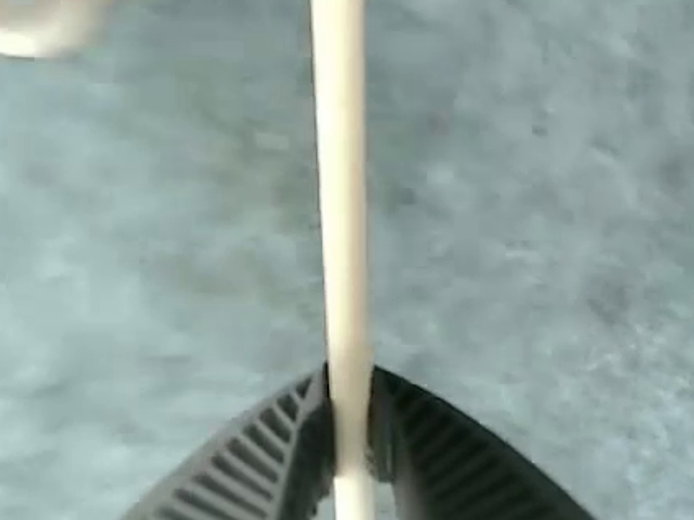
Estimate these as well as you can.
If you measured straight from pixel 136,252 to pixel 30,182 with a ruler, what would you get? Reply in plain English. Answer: 2.9 cm or so.
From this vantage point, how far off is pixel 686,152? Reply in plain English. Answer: That's 15.4 cm.
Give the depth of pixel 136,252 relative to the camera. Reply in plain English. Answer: 17.6 cm or so.
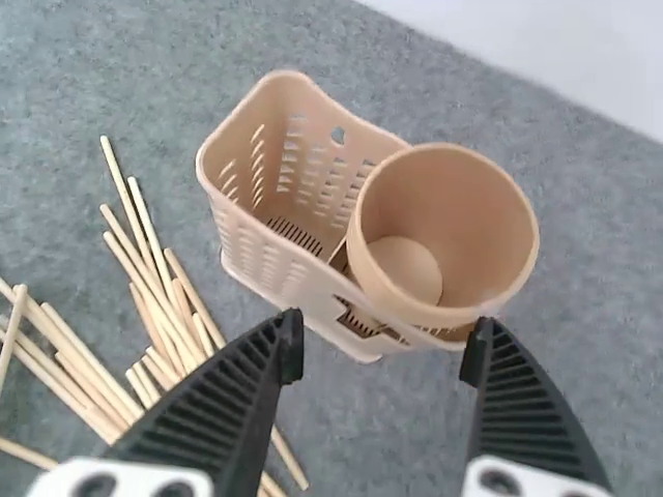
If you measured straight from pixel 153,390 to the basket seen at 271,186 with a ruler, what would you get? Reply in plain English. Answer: 15.9 cm or so.
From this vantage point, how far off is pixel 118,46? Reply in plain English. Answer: That's 38.4 cm.
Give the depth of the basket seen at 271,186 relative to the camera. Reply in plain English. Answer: 31.5 cm or so.
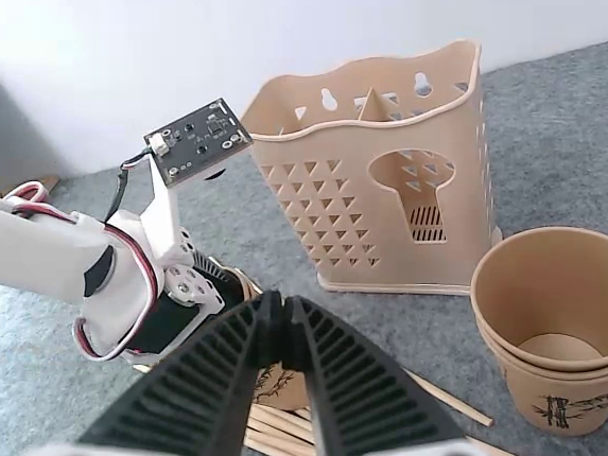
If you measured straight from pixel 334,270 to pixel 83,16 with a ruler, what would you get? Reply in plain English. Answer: 43.8 cm or so.
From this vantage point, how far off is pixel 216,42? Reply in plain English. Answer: That's 56.4 cm.
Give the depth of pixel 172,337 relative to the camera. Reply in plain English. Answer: 22.7 cm or so.
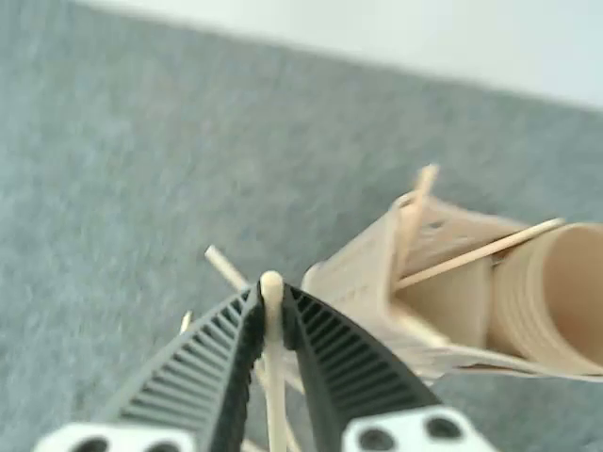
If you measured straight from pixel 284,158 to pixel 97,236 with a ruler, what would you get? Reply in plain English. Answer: 17.0 cm or so.
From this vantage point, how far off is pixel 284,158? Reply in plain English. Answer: That's 39.2 cm.
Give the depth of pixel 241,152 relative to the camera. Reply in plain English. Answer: 38.2 cm or so.
